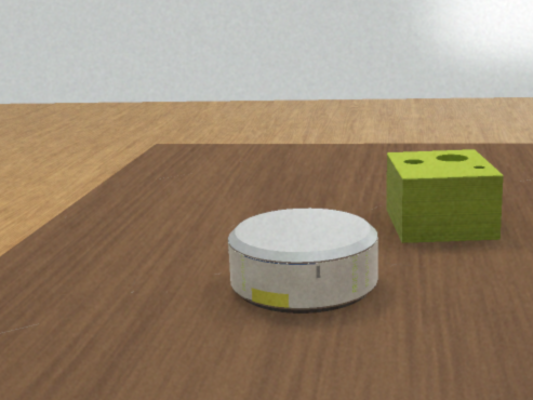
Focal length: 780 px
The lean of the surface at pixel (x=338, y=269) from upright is 0 degrees.
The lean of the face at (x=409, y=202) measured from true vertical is 0 degrees.
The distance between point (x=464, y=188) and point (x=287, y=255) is 15.7 cm.
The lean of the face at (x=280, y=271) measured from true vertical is 0 degrees.
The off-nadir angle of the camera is 74 degrees.
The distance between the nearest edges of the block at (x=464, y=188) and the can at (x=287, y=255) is 5.2 cm.
